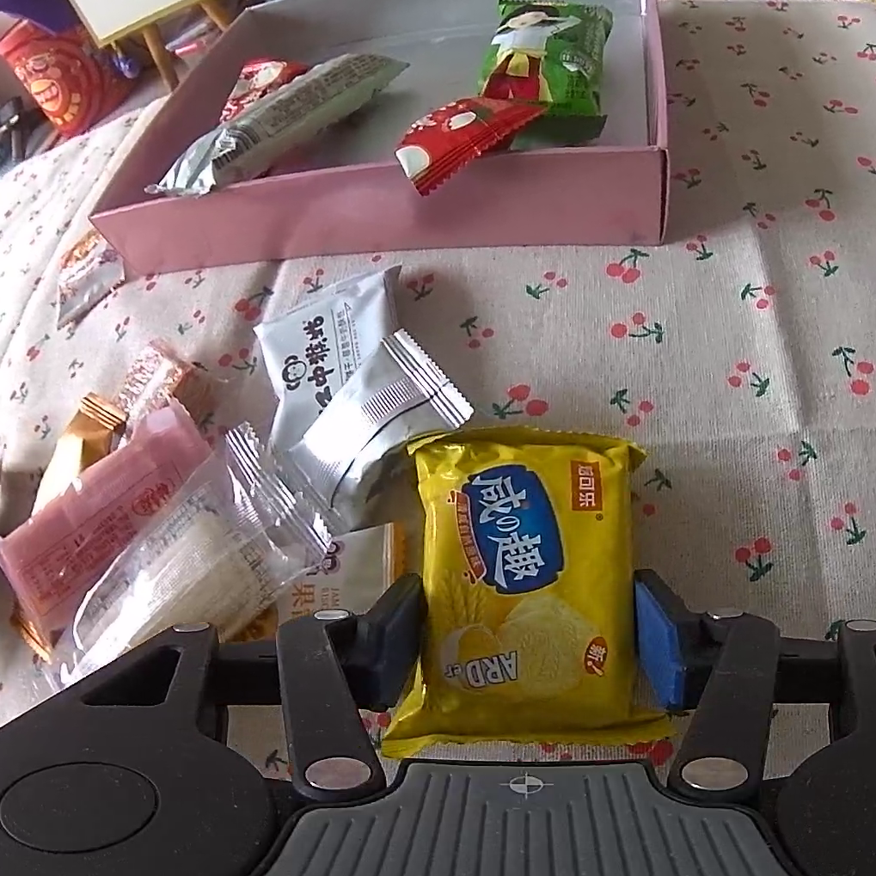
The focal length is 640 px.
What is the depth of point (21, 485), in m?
0.227
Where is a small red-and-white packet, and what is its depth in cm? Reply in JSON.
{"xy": [462, 139], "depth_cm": 19.3}
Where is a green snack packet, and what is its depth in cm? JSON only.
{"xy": [548, 61], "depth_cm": 22.2}
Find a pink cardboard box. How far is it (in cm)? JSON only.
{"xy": [388, 217], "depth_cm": 22.8}
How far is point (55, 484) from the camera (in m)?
0.196
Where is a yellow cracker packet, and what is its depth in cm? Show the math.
Pixel: (526, 578)
Endpoints: (506, 428), (525, 740)
Span in pixels = √((525 − 506)² + (740 − 428)²) = 313 px
Physical span ≈ 6.4 cm
Depth = focal length × physical span ÷ span in pixels = 640 × 6.4 ÷ 313 = 13.1 cm
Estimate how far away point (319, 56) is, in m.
0.340
